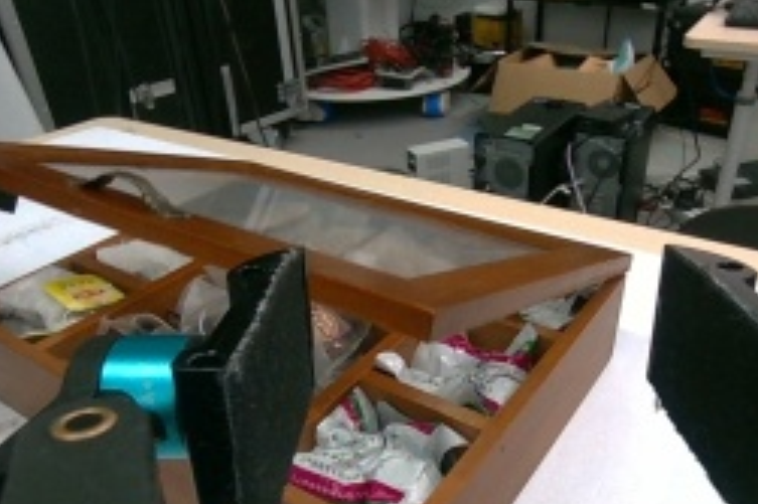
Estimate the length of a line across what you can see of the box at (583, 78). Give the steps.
Physical span: about 61.9 cm
Edge pixels: (496, 80), (665, 77)
Apparent span = sqrt((665 - 496)^2 + (80 - 77)^2) = 169 px
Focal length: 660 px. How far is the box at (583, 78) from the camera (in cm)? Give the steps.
Depth = focal length * physical span / apparent span = 660 * 61.9 / 169 = 241.7 cm
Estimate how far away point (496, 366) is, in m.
0.265
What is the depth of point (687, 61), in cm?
251.2
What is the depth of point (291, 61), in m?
2.621
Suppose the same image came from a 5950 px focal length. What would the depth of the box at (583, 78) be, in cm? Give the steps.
Depth = focal length * physical span / apparent span = 5950 * 61.9 / 169 = 2179.3 cm
